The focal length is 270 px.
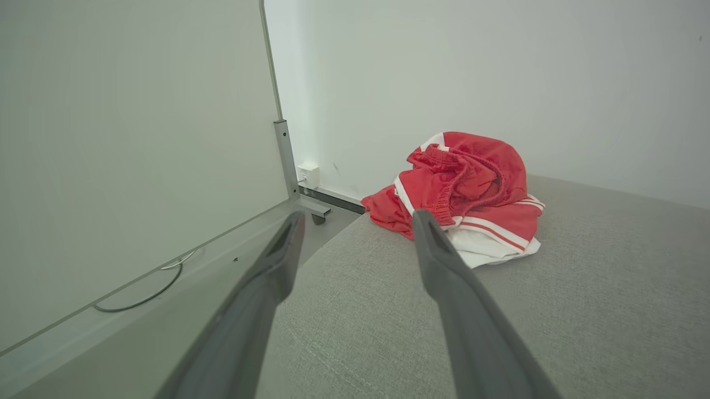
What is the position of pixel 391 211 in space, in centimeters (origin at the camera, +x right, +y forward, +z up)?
(4.6, 35.9, 0.2)

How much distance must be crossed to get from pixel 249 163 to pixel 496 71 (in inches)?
29.31

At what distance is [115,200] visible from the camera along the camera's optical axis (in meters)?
0.621

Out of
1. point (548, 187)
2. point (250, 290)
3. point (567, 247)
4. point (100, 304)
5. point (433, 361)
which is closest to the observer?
point (250, 290)

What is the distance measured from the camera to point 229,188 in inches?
32.96

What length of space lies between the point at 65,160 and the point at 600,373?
0.911 meters

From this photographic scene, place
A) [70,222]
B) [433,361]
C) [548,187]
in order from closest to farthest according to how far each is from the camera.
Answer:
[433,361] → [548,187] → [70,222]

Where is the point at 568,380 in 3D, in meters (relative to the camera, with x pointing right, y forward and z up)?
(0.163, 0.198, -0.131)

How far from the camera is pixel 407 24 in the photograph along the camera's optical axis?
0.683 metres

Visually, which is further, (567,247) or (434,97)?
(434,97)

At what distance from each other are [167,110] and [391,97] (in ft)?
1.981

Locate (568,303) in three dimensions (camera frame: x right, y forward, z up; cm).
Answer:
(20.0, 24.6, -8.6)

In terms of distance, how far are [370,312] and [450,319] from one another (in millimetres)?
217

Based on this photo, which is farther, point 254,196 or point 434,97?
point 254,196

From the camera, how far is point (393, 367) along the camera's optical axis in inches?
9.16

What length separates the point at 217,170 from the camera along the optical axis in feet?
2.615

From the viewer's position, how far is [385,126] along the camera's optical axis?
83.9cm

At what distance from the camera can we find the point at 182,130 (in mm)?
698

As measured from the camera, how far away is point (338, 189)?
1.068 metres

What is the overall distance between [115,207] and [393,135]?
769 mm

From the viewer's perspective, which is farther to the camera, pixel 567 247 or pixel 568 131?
pixel 568 131

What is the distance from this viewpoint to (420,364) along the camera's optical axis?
0.230 metres

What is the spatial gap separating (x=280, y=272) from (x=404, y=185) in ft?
0.889
